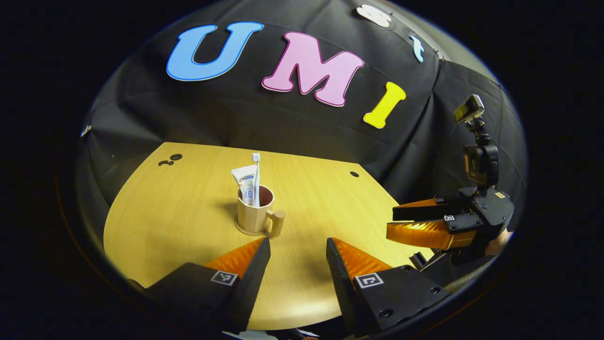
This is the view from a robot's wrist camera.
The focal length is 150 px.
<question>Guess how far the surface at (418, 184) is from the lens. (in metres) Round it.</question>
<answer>0.76 m</answer>
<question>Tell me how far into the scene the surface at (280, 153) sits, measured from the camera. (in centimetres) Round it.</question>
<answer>73 cm</answer>
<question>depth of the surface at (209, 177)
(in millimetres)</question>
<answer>427 mm</answer>
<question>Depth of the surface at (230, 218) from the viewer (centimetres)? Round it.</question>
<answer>33 cm</answer>
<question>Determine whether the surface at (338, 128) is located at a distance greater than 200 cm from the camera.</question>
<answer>no</answer>
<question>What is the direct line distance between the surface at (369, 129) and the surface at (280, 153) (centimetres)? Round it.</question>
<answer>49 cm</answer>
